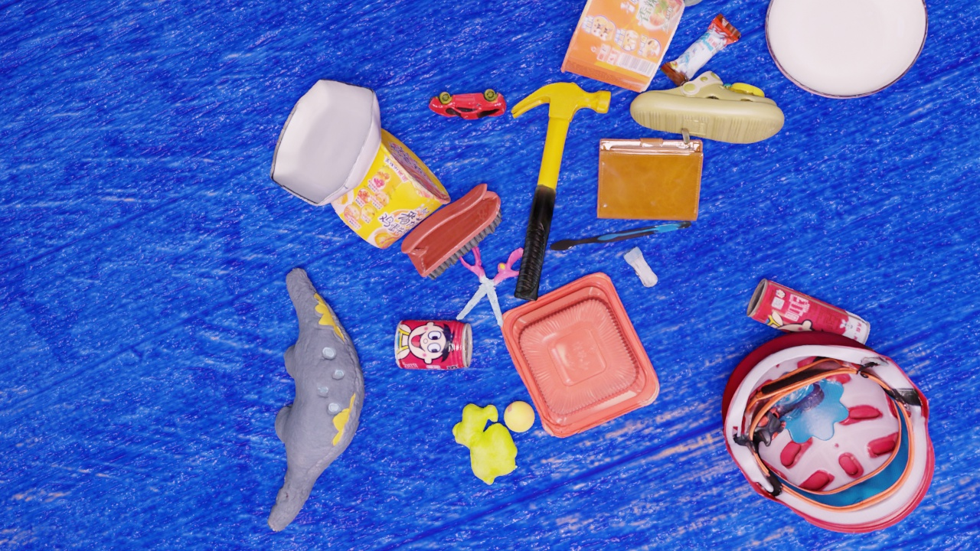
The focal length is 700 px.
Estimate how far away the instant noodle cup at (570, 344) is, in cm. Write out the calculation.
Opposite edges: (549, 292), (608, 420)
Actual size across the view ≈ 18.2 cm
Size in pixels = √((608 - 549)² + (420 - 292)²) = 141 px
Depth = focal length × actual size / size in pixels = 700 × 18.2 / 141 = 90.4 cm
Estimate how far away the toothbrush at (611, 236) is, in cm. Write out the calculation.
Opposite edges: (550, 247), (691, 223)
Actual size across the view ≈ 19.1 cm
Size in pixels = √((691 - 550)² + (247 - 223)²) = 143 px
Depth = focal length × actual size / size in pixels = 700 × 19.1 / 143 = 93.5 cm
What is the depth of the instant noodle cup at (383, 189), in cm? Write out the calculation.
Opposite edges: (381, 130), (450, 200)
Actual size across the view ≈ 13.1 cm
Size in pixels = √((450 - 381)² + (200 - 130)²) = 98 px
Depth = focal length × actual size / size in pixels = 700 × 13.1 / 98 = 93.6 cm
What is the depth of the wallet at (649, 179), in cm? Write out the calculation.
Opposite edges: (598, 179), (700, 179)
Actual size across the view ≈ 13.3 cm
Size in pixels = 700 - 598 = 102 px
Depth = focal length × actual size / size in pixels = 700 × 13.3 / 102 = 91.3 cm
